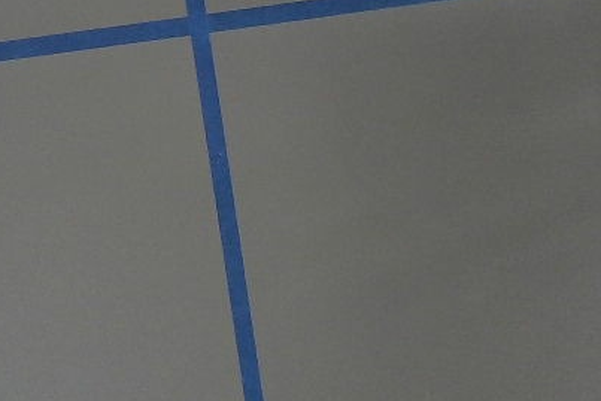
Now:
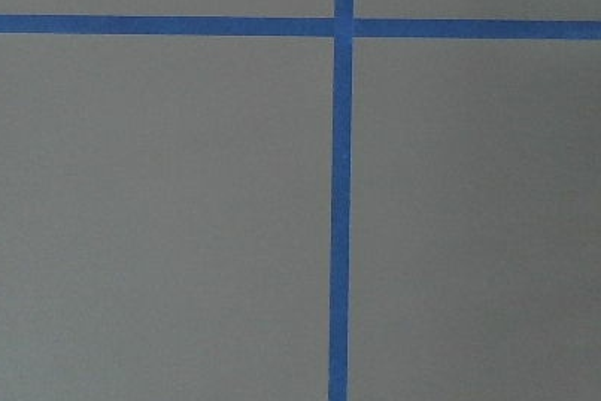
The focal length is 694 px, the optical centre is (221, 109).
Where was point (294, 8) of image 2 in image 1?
[145, 13]
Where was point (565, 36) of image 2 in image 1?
[415, 0]
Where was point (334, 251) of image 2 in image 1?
[226, 250]
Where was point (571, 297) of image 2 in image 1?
[462, 253]
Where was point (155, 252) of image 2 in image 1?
[44, 285]
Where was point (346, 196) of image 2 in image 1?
[229, 193]
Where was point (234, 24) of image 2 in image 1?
[87, 38]
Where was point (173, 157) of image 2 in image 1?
[46, 184]
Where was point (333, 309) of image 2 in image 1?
[234, 308]
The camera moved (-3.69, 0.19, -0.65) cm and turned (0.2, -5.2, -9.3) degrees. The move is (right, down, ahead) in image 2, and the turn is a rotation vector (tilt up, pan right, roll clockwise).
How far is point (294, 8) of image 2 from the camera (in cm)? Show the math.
In image 1: (145, 13)
Lens distortion: small
With the camera's turn undone = (145, 13) rotated by (-0.2, 5.2, 9.3) degrees = (224, 10)
Shift in x = 224 − 294 = -70 px
Pixels from centre = 224 − 221 = 3 px
Depth = (focal length × move right − pixels from centre × move ahead) / shift = (694 × (-3.69) − 3 × (-0.65)) / (-70) = (-2560.86 − (-1.95)) / (-70) = -2558.91 / (-70) = 36.6 cm
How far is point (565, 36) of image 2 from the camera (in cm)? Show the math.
In image 1: (415, 0)
Lens distortion: small
With the camera's turn undone = (415, 0) rotated by (-0.2, 5.2, 9.3) degrees = (500, 38)
Shift in x = 500 − 565 = -65 px
Pixels from centre = 500 − 221 = 279 px
Depth = (focal length × move right − pixels from centre × move ahead) / shift = (694 × (-3.69) − 279 × (-0.65)) / (-65) = (-2560.86 − (-181.35)) / (-65) = -2379.51 / (-65) = 36.6 cm
